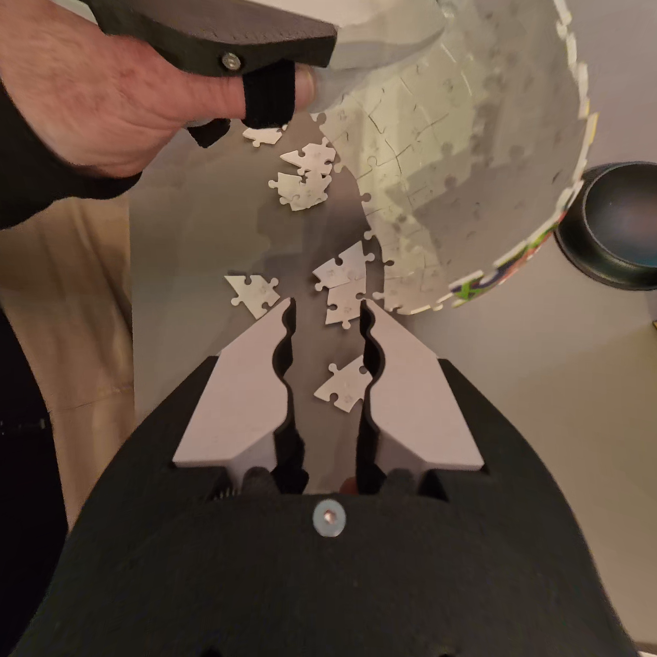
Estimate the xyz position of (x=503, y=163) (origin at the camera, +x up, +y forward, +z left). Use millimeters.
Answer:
(83, 138, -88)

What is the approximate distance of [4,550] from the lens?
6.58 inches

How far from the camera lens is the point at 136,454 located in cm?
6.3

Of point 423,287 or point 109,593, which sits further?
point 423,287

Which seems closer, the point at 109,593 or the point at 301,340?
the point at 109,593

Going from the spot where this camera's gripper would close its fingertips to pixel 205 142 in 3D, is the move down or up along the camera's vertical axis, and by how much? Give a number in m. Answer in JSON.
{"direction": "up", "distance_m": 0.108}

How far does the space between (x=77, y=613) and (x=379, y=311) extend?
111 millimetres

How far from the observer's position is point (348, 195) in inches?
8.19

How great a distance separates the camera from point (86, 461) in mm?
194

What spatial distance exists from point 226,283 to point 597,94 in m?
0.308

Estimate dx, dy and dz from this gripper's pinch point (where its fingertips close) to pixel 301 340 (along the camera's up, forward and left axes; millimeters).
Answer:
(-23, 38, 19)

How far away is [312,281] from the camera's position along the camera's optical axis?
19.9cm

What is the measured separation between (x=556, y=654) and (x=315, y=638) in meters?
0.032

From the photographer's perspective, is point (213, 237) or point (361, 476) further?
point (213, 237)

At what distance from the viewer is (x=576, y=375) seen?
0.170m

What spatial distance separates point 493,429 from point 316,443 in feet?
0.418

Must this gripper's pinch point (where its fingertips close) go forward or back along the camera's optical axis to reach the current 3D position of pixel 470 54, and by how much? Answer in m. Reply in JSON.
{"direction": "back", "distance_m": 0.031}

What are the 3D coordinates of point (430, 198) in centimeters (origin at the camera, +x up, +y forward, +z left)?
(8.2, 17.4, -6.4)

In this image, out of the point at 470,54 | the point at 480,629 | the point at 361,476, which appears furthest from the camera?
the point at 361,476

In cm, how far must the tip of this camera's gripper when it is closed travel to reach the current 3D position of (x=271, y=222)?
9.8

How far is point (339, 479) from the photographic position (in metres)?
0.171

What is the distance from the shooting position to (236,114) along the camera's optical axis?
118 mm

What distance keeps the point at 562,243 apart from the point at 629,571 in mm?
190

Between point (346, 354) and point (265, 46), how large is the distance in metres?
0.149

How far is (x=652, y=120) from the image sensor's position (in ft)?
0.641

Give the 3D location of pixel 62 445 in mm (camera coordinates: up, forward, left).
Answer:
(-82, 192, 186)

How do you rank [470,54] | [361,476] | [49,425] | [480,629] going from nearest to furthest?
[480,629] → [470,54] → [361,476] → [49,425]
